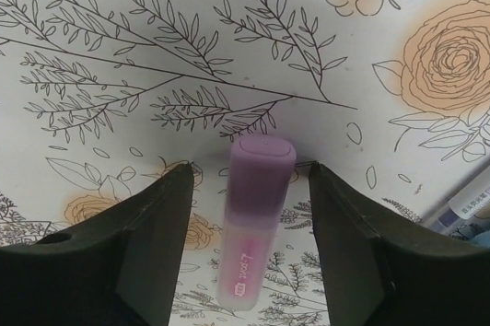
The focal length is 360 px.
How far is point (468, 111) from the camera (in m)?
0.13
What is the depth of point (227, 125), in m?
0.14
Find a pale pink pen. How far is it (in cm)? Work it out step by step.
Location: (251, 224)
Opposite edges: (224, 219), (277, 226)
Span in pixels = √((277 - 224)² + (226 - 219)²) = 53 px
Real span ≈ 2.2 cm
Distance = focal length × real span / span in pixels = 360 × 2.2 / 53 = 14.9 cm
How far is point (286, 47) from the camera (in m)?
0.12
